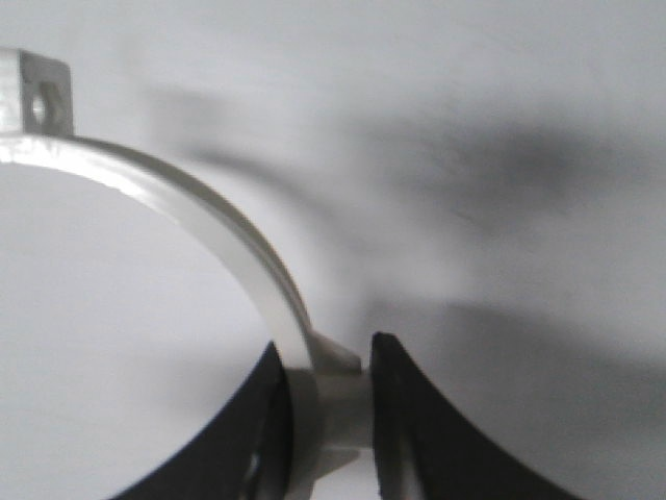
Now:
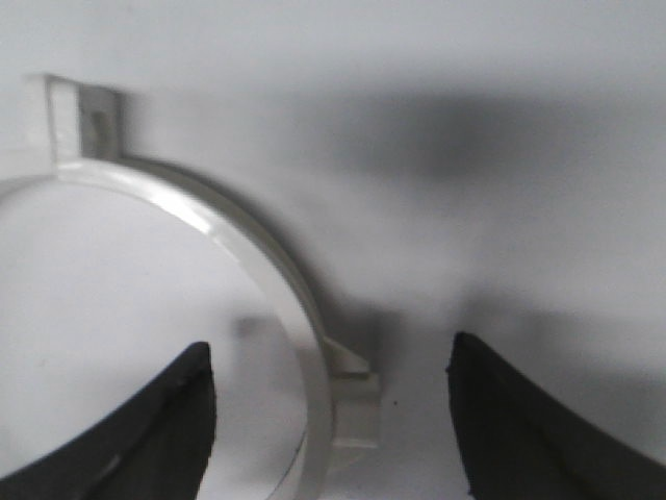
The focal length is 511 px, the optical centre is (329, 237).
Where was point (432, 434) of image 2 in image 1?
out of view
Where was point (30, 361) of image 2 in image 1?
out of view
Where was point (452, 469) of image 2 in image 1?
out of view
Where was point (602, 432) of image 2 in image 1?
on the gripper
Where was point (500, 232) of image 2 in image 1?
out of view
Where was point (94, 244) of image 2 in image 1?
out of view
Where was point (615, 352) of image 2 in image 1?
out of view
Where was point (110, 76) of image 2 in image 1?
out of view
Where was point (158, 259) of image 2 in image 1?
out of view
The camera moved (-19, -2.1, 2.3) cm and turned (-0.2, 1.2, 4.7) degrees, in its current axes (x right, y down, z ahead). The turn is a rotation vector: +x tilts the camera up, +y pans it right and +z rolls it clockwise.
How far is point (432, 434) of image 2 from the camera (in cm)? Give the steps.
Match in image 1: out of view, so can't triangulate
Depth ≈ 14.2 cm
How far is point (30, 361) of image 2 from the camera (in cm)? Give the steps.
Match in image 1: out of view, so can't triangulate
Depth ≈ 14.2 cm
